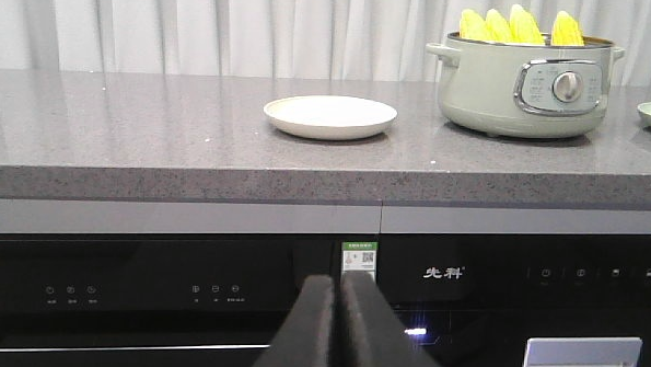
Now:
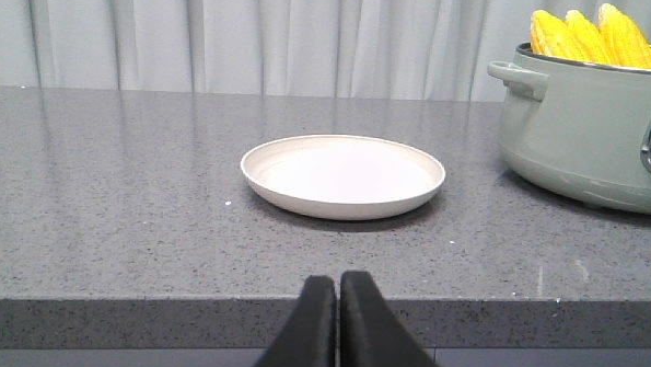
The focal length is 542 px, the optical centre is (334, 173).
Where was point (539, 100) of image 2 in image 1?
[456, 66]
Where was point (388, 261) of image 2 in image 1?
[354, 156]
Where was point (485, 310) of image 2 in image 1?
[407, 178]
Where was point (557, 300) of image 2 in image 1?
[448, 172]
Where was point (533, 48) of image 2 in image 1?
[459, 35]
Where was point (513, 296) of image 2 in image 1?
[423, 170]
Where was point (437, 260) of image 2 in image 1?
[383, 156]
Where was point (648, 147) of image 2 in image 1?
[517, 93]
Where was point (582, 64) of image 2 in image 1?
[479, 42]
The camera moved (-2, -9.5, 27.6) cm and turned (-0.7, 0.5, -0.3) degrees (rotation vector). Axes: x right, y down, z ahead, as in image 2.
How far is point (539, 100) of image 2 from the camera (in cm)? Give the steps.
In image 1: (456, 66)
Lens distortion: small
Corrected for the turn = (456, 66) rotated by (0.7, -0.5, 0.3) degrees = (452, 60)
Disparity in x = 452 - 539 = -87 px
Pixels from centre = 452 - 334 = 118 px
Depth = (focal length * move right - pixels from centre * move ahead) / disparity = (542 * (-2) - 118 * 27.6) / (-87) = (-1084 - 3256.8) / (-87) = -4340.8 / (-87) = 49.9 cm
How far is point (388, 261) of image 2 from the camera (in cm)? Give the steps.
In image 1: (354, 156)
Lens distortion: small
Corrected for the turn = (354, 156) rotated by (0.7, -0.5, 0.3) degrees = (349, 149)
Disparity in y = 149 - 261 = -112 px
Pixels from centre = 149 - 173 = -24 px
Depth = (focal length * move down - pixels from centre * move ahead) / disparity = (542 * (-9.5) - (-24) * 27.6) / (-112) = (-5149 - (-662.4)) / (-112) = -4486.6 / (-112) = 40.1 cm
